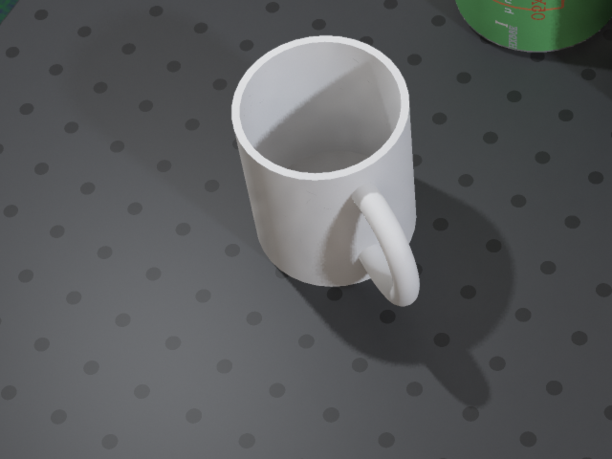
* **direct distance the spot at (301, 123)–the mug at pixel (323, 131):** 0.013 metres
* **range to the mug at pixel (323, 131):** 0.673 metres
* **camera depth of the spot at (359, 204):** 0.597 metres
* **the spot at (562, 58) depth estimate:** 0.705 metres
